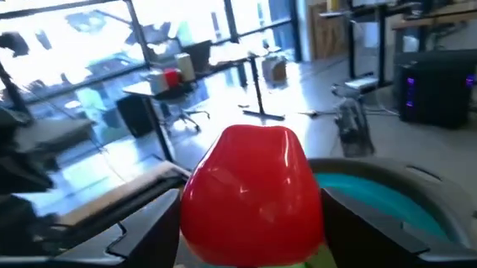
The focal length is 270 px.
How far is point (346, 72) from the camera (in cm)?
429.5
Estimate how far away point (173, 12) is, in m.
3.613
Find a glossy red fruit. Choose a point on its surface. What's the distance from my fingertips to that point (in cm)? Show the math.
Where the fingertips would meet: at (255, 197), depth ~ 10.9 cm
Glossy red fruit: at (252, 214), depth ~ 9.4 cm
Forward = object depth - fingertip depth = 9.4 - 10.9 = -1.5 cm
Right of the fingertips ~ -0.2 cm
Down from the fingertips ~ 0.3 cm
Total distance = sqrt(forward**2 + right**2 + down**2) = sqrt((-1.5)**2 + (-0.2)**2 + 0.3**2) = 1.5 cm
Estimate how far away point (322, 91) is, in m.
3.788
